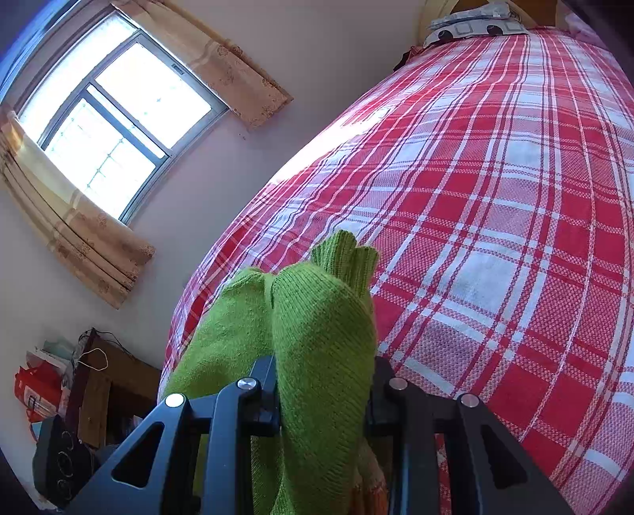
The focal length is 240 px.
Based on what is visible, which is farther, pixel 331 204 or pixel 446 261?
pixel 331 204

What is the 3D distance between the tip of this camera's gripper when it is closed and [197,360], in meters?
0.081

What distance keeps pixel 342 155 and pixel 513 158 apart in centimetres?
30.2

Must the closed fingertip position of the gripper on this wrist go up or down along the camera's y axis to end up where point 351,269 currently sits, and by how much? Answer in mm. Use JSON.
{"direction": "up", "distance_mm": 38}

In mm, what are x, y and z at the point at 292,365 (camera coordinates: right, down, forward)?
(-10, 33, 81)

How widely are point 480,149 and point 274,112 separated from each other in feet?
4.174

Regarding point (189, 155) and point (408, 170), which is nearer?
point (408, 170)

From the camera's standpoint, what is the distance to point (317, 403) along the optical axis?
0.072 meters

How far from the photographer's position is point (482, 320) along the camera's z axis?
13.1 centimetres

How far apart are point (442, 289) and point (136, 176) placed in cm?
158.5

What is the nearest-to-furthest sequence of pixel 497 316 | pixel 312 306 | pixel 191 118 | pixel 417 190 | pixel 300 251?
pixel 312 306, pixel 497 316, pixel 417 190, pixel 300 251, pixel 191 118

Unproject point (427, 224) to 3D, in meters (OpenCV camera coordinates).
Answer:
(0.099, -0.045, 0.207)

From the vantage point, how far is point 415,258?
0.194 metres

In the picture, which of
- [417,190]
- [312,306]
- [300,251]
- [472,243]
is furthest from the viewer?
[300,251]

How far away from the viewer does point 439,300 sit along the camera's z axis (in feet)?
0.525

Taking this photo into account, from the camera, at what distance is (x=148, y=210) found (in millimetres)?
1093

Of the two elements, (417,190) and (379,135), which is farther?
(379,135)

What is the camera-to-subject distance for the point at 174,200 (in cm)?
115.6

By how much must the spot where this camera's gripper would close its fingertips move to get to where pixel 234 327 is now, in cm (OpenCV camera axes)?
(-5.4, -0.3, 1.3)

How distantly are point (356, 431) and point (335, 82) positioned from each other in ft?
5.649

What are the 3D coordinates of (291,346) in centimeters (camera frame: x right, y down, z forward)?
(-1.0, 2.7, 8.6)

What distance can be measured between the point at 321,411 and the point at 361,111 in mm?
652

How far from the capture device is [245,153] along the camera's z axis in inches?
49.42

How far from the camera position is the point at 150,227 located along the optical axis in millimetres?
1119

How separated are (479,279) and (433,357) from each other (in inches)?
2.51

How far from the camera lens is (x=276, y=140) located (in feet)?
4.219

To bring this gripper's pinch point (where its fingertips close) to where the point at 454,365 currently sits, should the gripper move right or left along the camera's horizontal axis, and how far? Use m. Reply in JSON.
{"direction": "right", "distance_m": 0.082}
